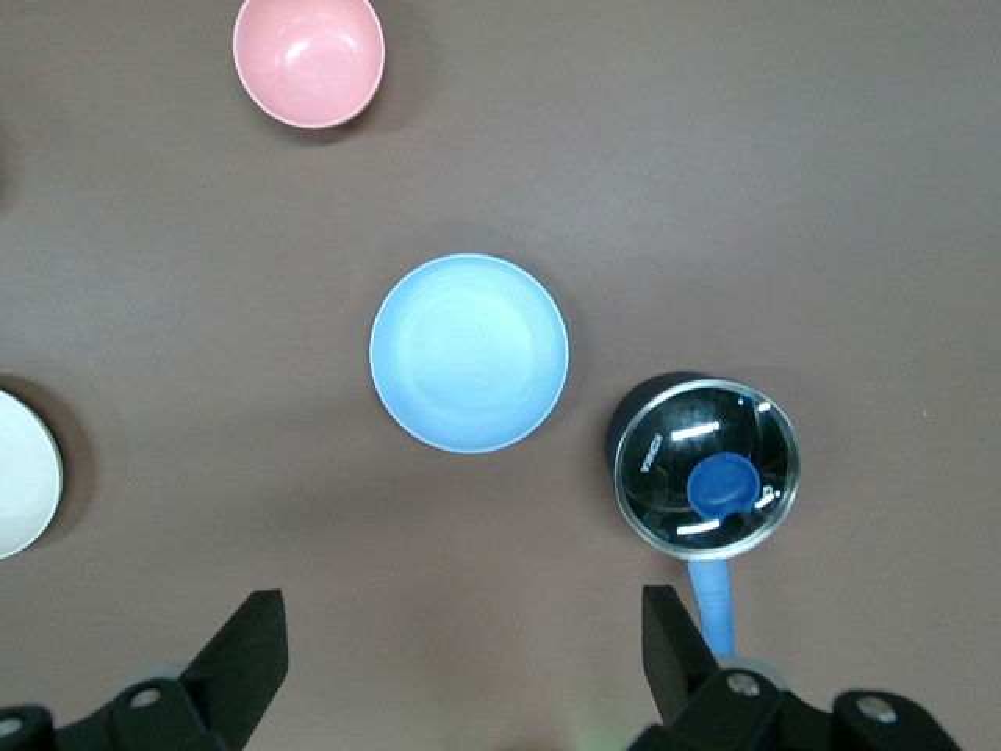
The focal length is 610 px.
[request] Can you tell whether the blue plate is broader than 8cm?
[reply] Yes.
